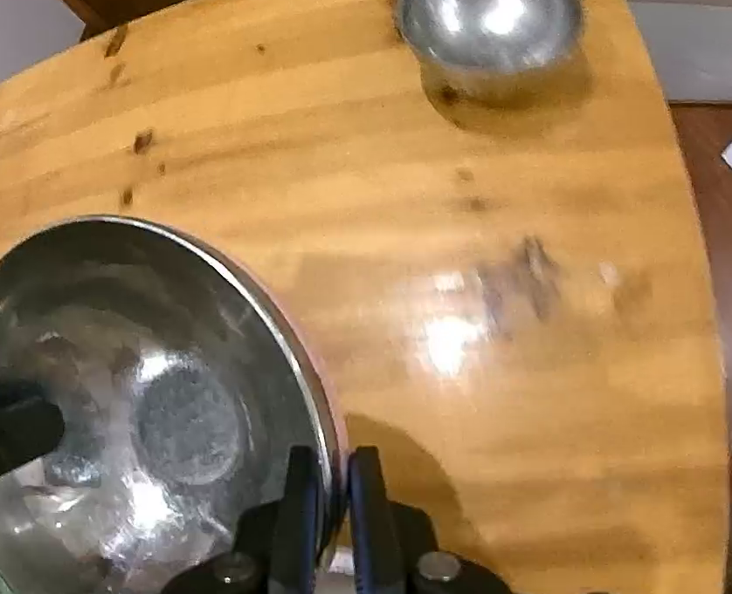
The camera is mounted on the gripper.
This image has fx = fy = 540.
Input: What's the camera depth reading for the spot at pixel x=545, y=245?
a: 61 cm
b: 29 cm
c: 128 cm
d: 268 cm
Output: b
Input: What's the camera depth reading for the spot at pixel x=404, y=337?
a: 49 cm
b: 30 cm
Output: b
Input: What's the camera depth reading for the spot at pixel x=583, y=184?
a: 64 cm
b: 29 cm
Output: b
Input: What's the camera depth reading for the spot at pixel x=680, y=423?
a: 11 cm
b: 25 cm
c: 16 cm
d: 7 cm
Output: b
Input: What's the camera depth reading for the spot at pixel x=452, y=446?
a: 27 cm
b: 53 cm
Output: a
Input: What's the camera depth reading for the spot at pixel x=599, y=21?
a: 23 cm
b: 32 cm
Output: b
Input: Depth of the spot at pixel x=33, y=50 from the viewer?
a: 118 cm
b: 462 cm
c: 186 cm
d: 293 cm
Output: a
